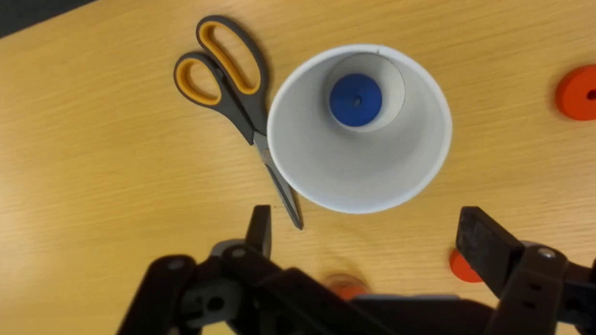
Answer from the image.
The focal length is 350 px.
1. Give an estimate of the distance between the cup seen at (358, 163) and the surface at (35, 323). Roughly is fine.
54 centimetres
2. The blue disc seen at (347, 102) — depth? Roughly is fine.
27 centimetres
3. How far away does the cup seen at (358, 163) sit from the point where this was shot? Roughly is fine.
22 centimetres
